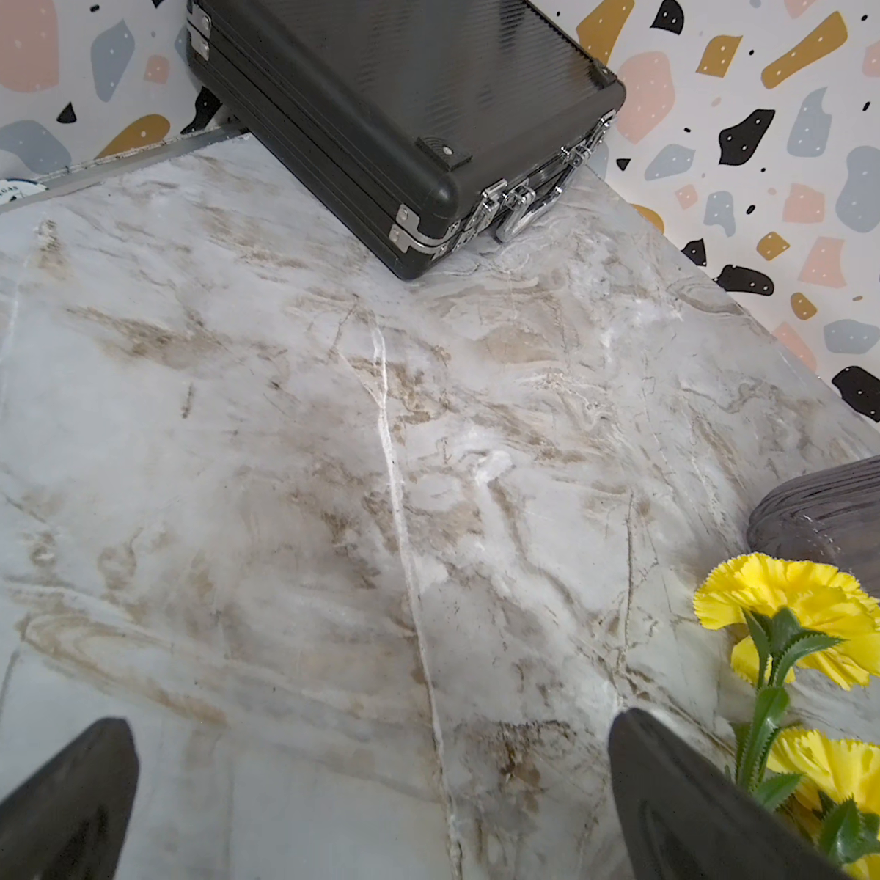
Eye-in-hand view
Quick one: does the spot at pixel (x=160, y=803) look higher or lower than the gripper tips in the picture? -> In the picture, the spot at pixel (x=160, y=803) appears lower than the gripper tips.
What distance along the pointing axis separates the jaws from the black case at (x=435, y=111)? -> About 27.3 centimetres, forward only.
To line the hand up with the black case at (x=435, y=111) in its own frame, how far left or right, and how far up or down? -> The sideways and vertical offset from the gripper's axis to the black case at (x=435, y=111) is 3.7 centimetres to the right and 12.6 centimetres up.
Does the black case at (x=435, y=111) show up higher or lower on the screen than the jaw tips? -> In the photo, the black case at (x=435, y=111) appears higher than the jaw tips.
